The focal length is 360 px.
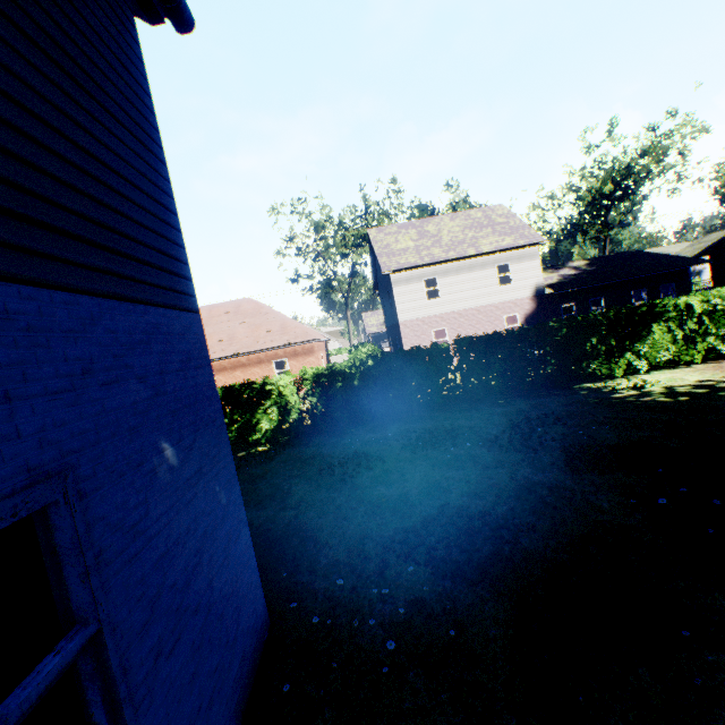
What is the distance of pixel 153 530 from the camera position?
237 cm

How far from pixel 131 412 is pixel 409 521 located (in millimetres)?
4496

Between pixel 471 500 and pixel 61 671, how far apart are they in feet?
17.7

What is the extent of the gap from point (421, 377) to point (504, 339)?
3.28m

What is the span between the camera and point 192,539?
2807mm

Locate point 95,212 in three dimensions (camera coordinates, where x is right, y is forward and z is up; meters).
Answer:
(-1.78, 2.42, 1.00)

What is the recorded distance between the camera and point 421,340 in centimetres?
2475

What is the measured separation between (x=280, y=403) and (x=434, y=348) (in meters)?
5.47

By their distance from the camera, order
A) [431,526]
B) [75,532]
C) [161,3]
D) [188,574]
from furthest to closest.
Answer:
[431,526]
[161,3]
[188,574]
[75,532]

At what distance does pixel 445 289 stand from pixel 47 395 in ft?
80.2

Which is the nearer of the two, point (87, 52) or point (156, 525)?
point (156, 525)

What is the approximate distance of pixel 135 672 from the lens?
199 cm

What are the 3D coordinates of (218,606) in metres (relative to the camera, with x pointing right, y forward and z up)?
(-1.20, 3.00, -2.02)

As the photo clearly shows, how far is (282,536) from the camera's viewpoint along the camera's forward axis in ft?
19.5

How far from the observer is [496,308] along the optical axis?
974 inches

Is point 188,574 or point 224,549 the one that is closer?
point 188,574

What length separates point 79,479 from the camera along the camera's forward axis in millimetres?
1869

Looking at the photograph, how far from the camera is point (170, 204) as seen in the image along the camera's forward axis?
11.8 feet

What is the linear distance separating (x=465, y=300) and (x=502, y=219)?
8022mm

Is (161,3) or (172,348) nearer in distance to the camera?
(172,348)

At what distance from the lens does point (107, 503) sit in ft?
6.63

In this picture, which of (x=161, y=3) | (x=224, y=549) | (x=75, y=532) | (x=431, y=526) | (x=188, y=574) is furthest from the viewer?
(x=431, y=526)

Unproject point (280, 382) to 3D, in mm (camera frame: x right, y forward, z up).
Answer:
(-2644, 11672, -638)
